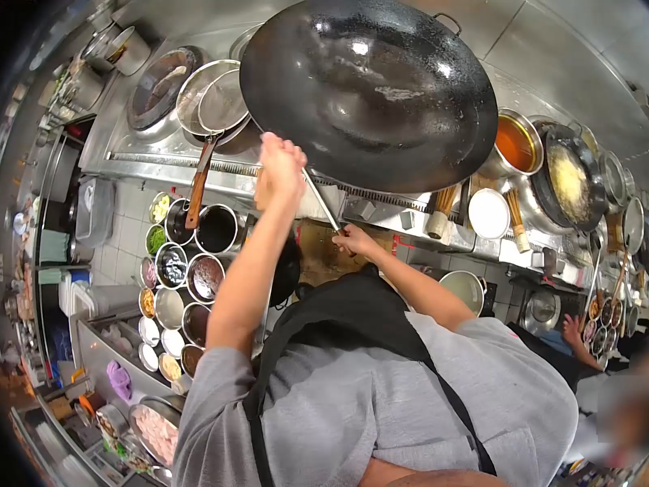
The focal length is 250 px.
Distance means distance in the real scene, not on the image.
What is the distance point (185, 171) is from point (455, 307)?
103.3cm

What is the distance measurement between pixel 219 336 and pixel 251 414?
18.3 centimetres

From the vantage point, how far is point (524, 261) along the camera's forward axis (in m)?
0.724

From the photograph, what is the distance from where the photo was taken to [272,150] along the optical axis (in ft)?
1.361

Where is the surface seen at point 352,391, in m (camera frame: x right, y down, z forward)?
(0.022, 0.130, 0.191)

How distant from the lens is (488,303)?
58.69 inches

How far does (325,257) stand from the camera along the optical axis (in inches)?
67.24

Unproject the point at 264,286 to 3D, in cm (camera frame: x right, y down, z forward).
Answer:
(-9.8, 6.9, 39.6)

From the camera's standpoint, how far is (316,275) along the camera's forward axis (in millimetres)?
1566

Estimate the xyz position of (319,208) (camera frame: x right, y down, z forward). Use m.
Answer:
(-0.017, -0.106, 0.765)

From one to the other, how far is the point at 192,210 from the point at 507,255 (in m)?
1.057

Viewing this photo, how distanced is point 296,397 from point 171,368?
87.3 centimetres

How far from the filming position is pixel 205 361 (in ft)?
0.937

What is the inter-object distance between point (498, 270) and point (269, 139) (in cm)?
177.7

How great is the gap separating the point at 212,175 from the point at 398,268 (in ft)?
2.427

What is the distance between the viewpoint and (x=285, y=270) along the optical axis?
1465 mm

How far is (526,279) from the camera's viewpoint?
4.382 feet

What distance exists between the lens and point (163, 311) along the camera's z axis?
76.0cm
